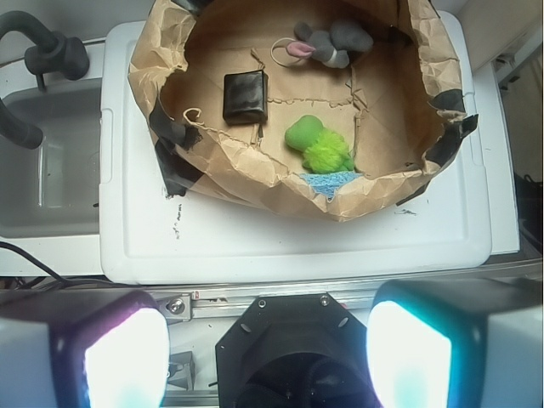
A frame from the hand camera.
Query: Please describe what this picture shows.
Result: The picture shows an overhead view of an open brown paper bag holding a grey plush toy, a bright green fuzzy item and a small black object, resting on a white surface beside a grey sink, with a gripper at the bottom edge.
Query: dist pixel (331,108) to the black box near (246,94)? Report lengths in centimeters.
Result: 9.5 cm
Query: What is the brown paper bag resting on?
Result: The brown paper bag is resting on a white surface.
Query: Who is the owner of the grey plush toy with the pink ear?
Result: The photo cannot tell.
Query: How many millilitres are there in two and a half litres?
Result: 2,500 millilitres
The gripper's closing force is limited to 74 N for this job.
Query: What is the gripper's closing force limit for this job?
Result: 74 N
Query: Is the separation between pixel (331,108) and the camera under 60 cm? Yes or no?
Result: Yes
